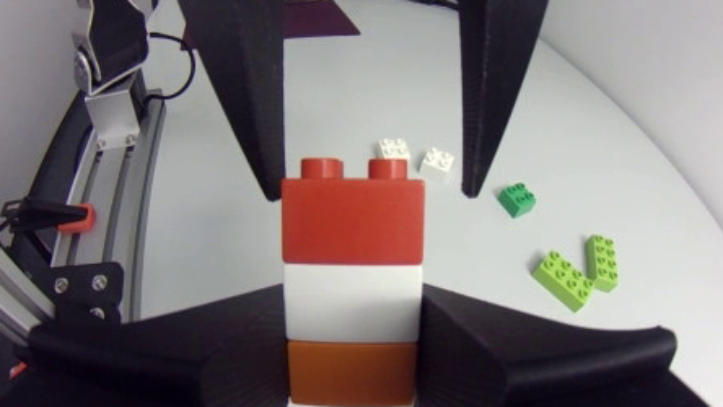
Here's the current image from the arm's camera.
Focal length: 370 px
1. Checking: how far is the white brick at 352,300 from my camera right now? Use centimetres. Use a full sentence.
In this image, the depth of the white brick at 352,300 is roughly 8.1cm.
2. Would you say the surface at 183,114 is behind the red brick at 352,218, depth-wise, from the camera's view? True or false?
true
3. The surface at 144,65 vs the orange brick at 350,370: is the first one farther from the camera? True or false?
true
